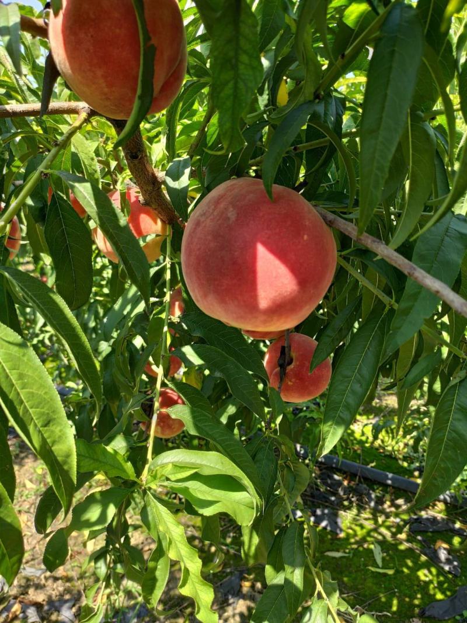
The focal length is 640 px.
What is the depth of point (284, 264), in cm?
36.0
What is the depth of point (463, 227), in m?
0.366
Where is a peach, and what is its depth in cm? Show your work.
Pixel: (257, 256)
Endpoints: (192, 213), (322, 297)
Size in pixels = √((322 - 192)² + (297 - 213)²) = 155 px
True size ≈ 8.8 cm
Distance from the camera = focal length · true size / size in pixels = 640 · 8.8 / 155 = 36.3 cm
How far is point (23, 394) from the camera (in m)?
0.313
